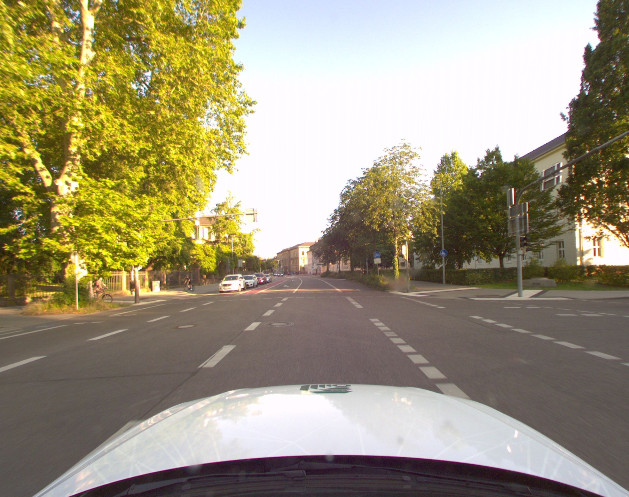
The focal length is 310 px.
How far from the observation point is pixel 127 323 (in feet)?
34.9

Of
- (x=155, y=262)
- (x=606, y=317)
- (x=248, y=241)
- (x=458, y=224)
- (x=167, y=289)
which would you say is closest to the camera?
(x=606, y=317)

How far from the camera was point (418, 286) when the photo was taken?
977 inches

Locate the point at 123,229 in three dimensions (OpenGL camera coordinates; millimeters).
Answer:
(-11635, 1103, -19288)

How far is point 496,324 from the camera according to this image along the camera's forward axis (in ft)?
26.2

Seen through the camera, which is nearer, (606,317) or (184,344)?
(184,344)

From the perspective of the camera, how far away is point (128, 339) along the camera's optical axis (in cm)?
761

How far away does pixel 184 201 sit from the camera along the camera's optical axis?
80.6 feet

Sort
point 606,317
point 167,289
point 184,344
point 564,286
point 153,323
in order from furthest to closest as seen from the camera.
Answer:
point 167,289
point 564,286
point 153,323
point 606,317
point 184,344

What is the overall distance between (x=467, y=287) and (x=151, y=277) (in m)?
34.1

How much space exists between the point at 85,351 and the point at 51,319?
9.86 metres

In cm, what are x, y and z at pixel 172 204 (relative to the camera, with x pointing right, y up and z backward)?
(-1780, 541, -3973)

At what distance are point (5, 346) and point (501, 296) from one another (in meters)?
18.9

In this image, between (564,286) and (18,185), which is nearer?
(18,185)

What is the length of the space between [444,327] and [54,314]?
17.7m

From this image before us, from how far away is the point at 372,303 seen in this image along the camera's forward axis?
14.1m

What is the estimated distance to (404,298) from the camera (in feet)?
53.8

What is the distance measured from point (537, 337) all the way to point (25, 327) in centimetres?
1672

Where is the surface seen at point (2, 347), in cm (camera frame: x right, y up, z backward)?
(-769, -242, -770)

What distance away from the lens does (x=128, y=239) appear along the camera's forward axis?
18673mm

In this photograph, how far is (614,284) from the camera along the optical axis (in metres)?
17.8

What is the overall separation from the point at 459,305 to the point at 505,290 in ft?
26.9

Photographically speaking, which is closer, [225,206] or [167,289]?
[167,289]
